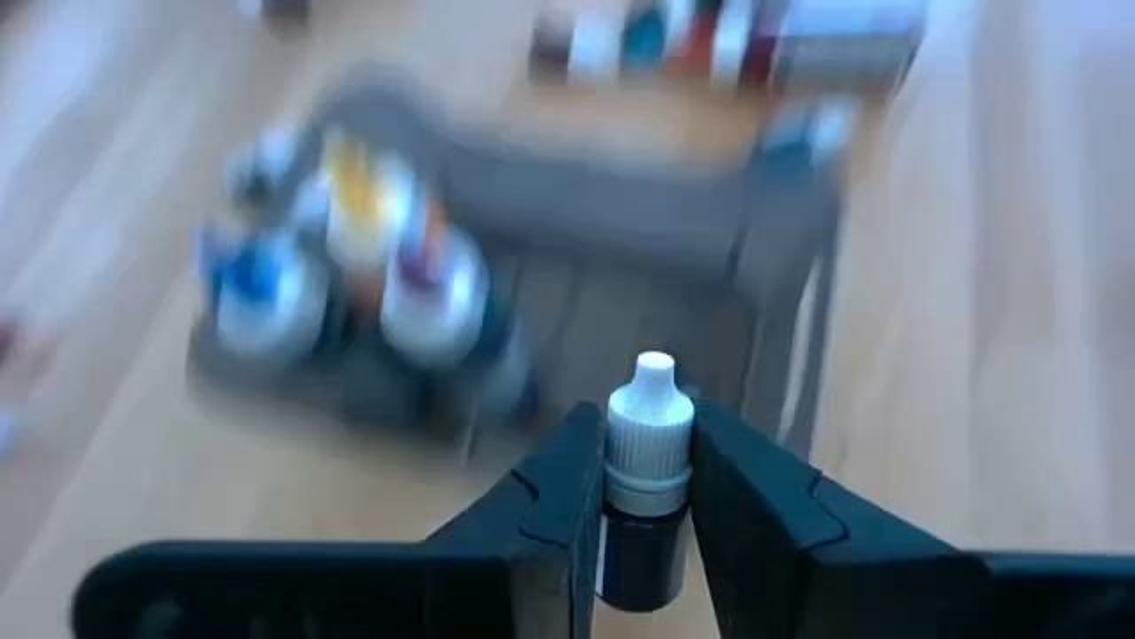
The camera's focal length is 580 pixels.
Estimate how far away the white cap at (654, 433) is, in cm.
8.9
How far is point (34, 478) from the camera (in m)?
0.265
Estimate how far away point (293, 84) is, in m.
0.353
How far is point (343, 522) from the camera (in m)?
0.246
